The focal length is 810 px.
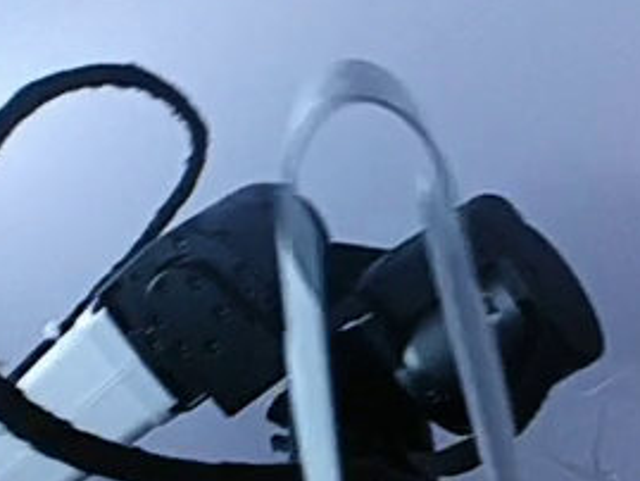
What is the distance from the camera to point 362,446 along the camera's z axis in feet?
0.89

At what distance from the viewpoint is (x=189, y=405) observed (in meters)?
0.30

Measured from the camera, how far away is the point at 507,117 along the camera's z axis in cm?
54.5

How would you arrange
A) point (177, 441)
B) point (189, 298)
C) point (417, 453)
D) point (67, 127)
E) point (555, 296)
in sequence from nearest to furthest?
point (555, 296), point (417, 453), point (189, 298), point (67, 127), point (177, 441)

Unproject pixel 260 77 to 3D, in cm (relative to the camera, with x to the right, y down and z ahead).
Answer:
(-4.4, -11.6, 57.2)

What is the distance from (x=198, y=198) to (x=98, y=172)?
3.30 inches

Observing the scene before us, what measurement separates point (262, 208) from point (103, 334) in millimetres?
79

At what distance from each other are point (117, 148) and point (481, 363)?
42.1 centimetres

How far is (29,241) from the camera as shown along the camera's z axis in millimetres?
623

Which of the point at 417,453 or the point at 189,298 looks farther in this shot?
the point at 189,298

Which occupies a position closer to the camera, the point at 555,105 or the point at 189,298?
the point at 189,298

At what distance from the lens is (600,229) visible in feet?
1.80

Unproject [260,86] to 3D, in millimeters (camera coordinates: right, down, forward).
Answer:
(-44, -109, 573)

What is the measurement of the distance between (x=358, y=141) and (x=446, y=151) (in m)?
0.06

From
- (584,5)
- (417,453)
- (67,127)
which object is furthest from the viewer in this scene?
(67,127)

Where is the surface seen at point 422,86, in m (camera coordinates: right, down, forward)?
(0.068, -0.107, 0.553)

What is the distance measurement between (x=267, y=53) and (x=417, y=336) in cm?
35.4

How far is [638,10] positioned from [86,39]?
0.40m

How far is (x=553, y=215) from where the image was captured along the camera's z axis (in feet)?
1.81

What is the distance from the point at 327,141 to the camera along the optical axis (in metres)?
0.57

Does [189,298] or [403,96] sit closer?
[189,298]

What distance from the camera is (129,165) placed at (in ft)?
1.97

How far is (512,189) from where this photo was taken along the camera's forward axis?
21.82 inches
